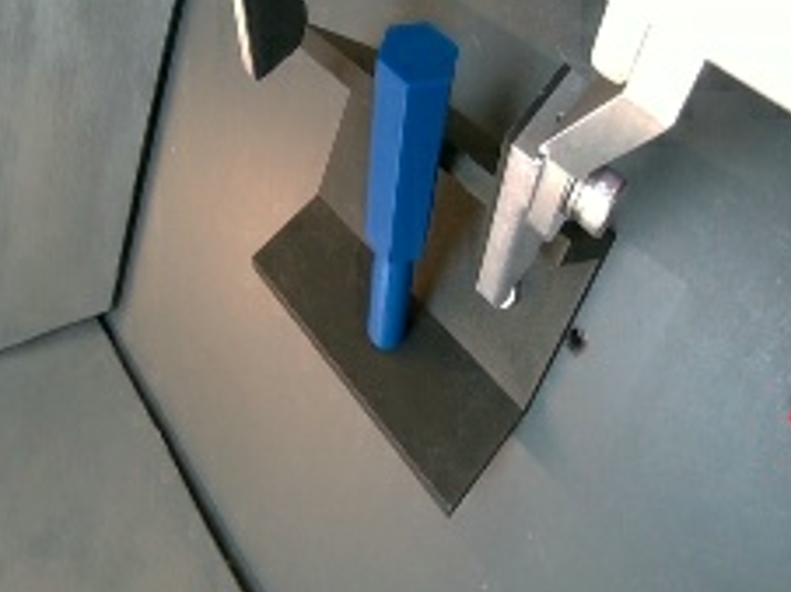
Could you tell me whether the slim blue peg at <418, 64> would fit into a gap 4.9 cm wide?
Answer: Yep
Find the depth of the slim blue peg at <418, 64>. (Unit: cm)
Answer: The depth is 14.1 cm.
